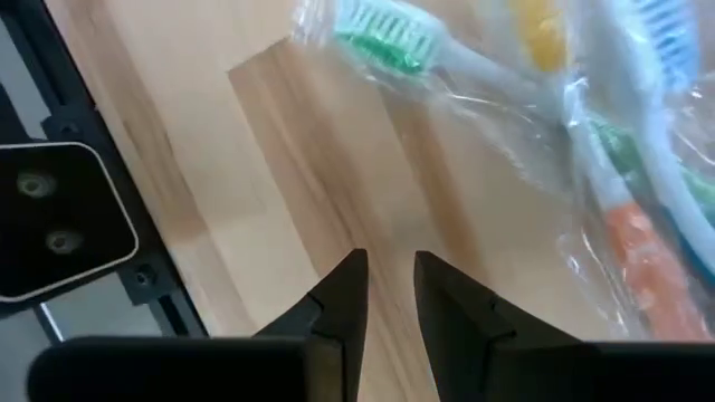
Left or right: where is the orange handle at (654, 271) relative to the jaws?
right

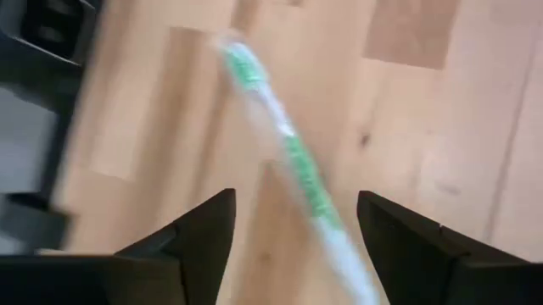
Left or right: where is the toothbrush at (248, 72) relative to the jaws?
left

